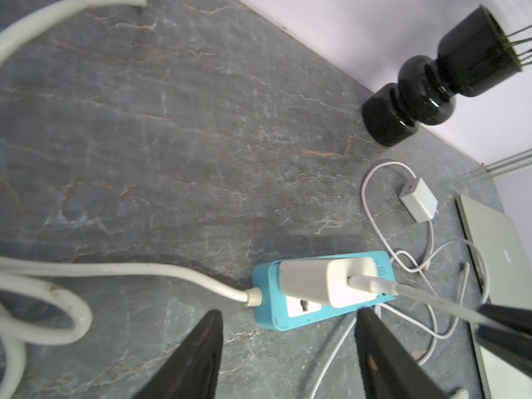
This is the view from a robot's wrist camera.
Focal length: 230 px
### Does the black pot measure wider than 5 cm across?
Yes

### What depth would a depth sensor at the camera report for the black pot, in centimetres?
About 27.6 cm

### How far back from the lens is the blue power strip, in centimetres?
About 17.6 cm

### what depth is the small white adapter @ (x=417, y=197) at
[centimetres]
About 35.7 cm

